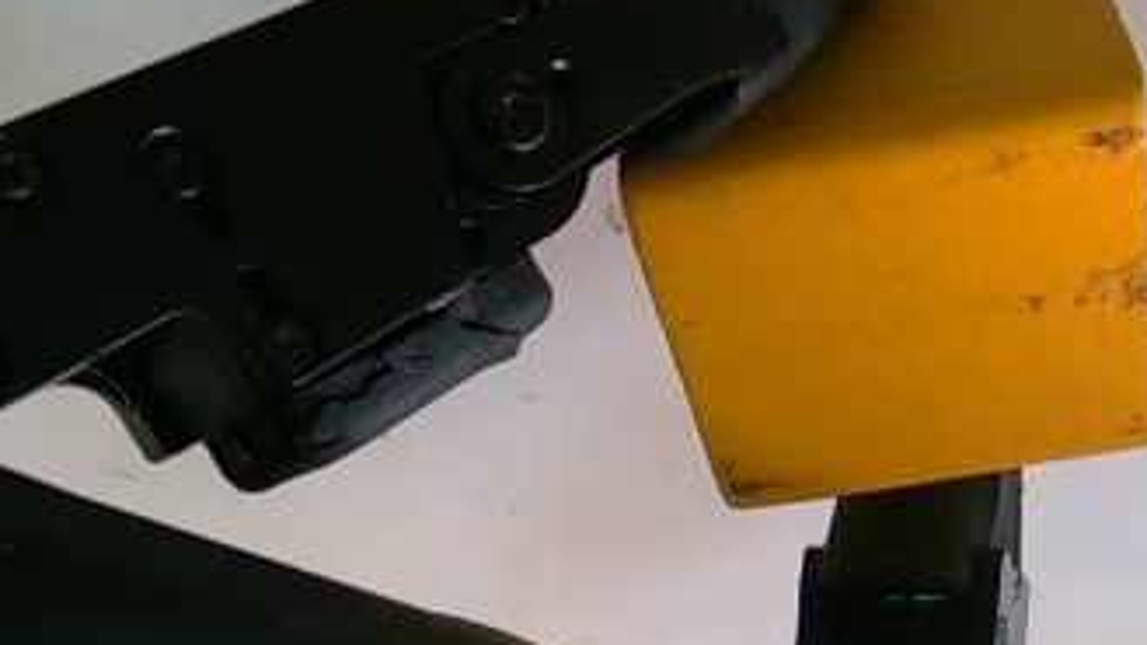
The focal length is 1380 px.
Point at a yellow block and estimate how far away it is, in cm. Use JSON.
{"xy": [908, 266], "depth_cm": 11.4}
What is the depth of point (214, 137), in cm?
8.2
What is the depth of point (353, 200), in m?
0.09
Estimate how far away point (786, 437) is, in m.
0.13
